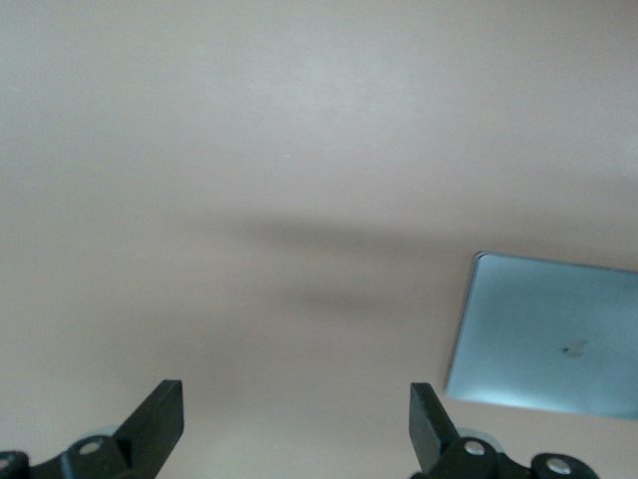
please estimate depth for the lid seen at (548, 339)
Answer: About 510 millimeters
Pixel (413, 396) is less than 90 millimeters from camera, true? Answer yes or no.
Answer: No
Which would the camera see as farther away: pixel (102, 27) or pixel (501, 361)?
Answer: Pixel (501, 361)
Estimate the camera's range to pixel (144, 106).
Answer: About 455 millimeters
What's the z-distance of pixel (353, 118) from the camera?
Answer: About 455 millimeters
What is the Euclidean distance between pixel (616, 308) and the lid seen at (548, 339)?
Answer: About 94 millimeters
